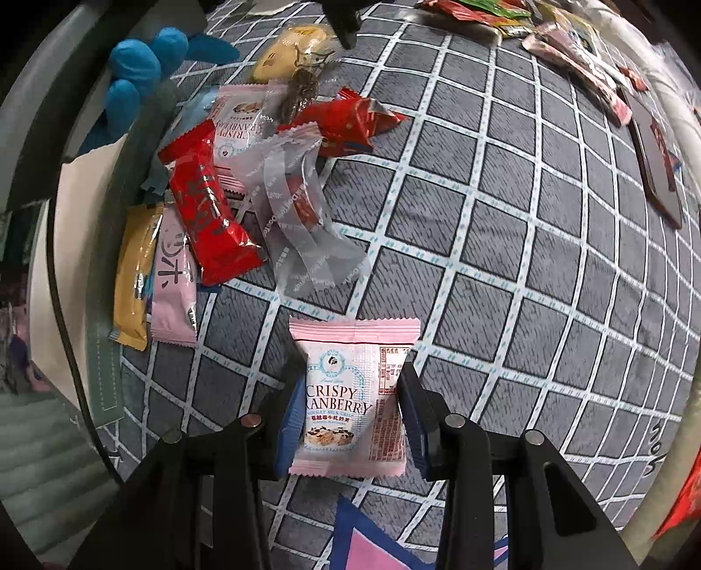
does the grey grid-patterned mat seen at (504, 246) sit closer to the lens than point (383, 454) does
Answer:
no
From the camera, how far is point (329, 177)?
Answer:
151 mm
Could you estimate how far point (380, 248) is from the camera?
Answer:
144 mm
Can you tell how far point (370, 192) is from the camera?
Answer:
146 mm
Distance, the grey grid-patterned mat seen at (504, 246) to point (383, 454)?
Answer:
127 mm
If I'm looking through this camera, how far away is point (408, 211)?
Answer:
143 mm
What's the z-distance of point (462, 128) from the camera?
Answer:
141 mm
